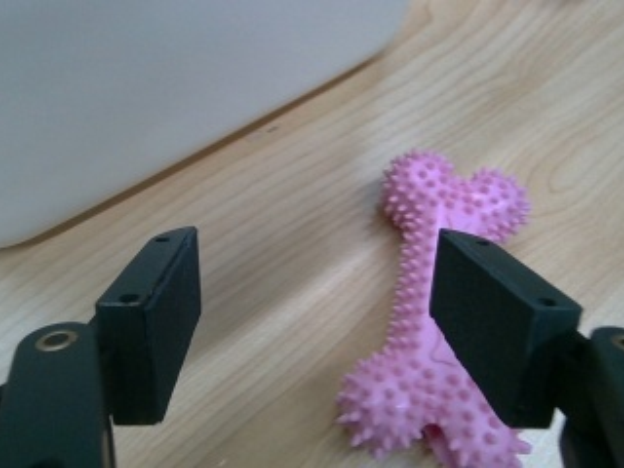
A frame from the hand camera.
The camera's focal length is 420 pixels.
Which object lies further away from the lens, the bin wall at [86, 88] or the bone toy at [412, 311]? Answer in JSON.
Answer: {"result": "bone toy"}
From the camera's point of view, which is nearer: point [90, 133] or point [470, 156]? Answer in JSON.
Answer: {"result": "point [90, 133]"}
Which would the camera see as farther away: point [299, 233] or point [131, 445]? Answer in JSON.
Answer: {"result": "point [299, 233]"}
